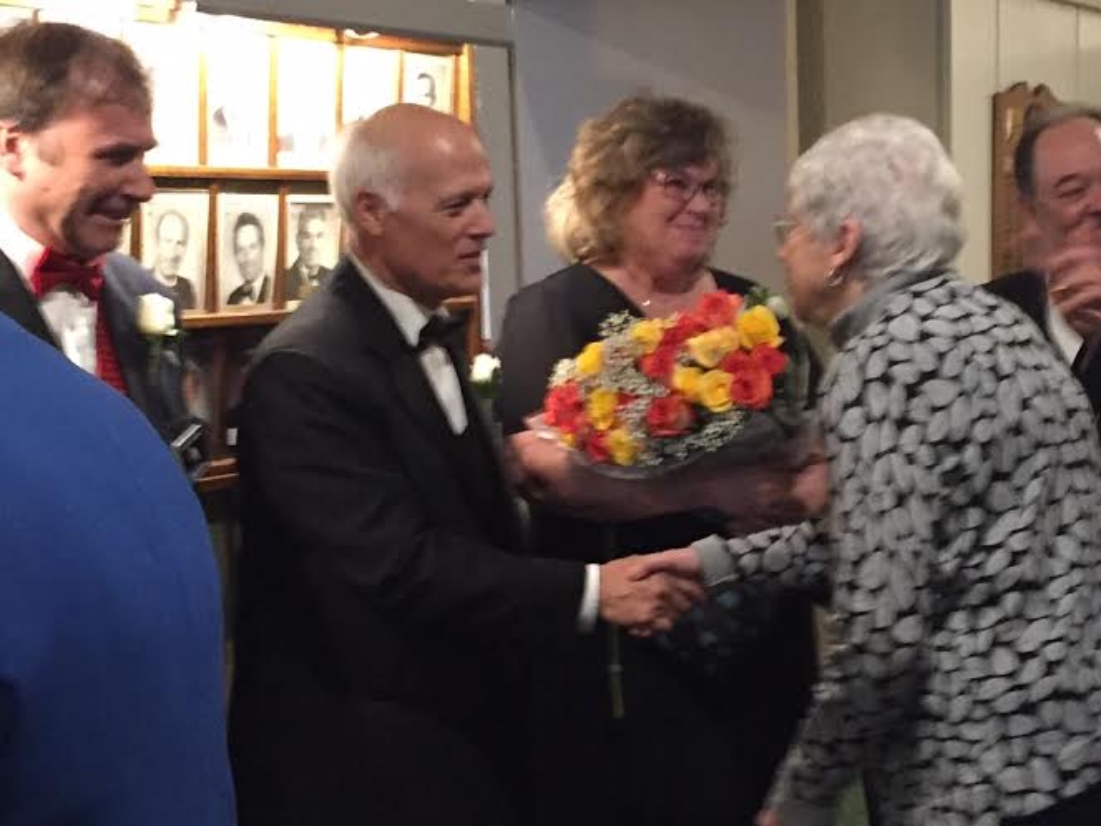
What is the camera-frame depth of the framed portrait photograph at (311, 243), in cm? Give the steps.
Edge pixels: (298, 194), (293, 304)
Real size parallel to the image plane ≈ 28.5 cm
Size in the image = √((298 − 293)² + (304 − 194)²) = 110 px
Focal length ≈ 1640 px
Distance = focal length × real size / size in the image = 1640 × 28.5 / 110 = 424.9 cm
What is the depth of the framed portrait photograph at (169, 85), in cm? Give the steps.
Edge pixels: (161, 23), (164, 165)
Real size parallel to the image plane ≈ 33.1 cm
Size in the image = √((164 − 161)² + (165 − 23)²) = 142 px
Distance = focal length × real size / size in the image = 1640 × 33.1 / 142 = 382.3 cm
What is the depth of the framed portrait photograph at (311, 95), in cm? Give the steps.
Edge pixels: (307, 38), (307, 169)
Real size parallel to the image plane ≈ 33.1 cm
Size in the image = 169 − 38 = 131 px
Distance = focal length × real size / size in the image = 1640 × 33.1 / 131 = 414.4 cm
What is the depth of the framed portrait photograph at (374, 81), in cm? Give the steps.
Edge pixels: (347, 46), (347, 125)
Real size parallel to the image plane ≈ 20.6 cm
Size in the image = 125 − 46 = 79 px
Distance = focal length × real size / size in the image = 1640 × 20.6 / 79 = 427.6 cm
